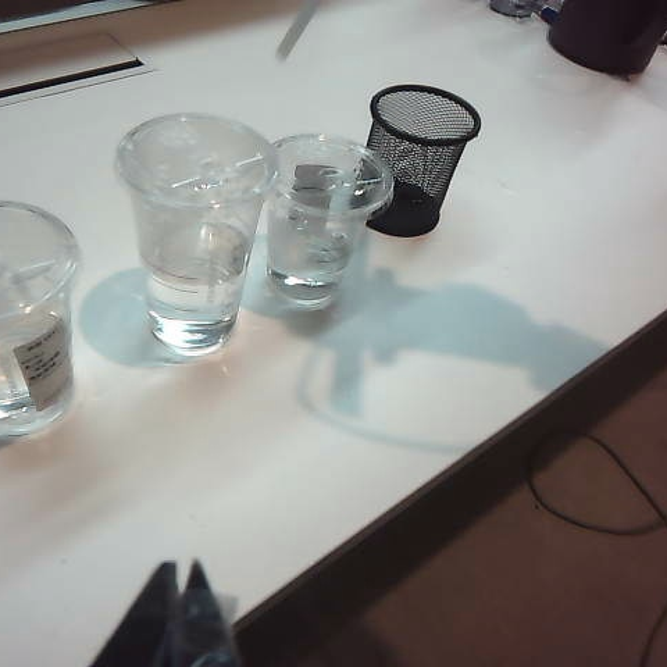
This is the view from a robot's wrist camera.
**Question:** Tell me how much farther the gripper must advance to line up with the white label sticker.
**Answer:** around 23.8cm

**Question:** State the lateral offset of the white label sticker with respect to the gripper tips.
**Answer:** left 10.5cm

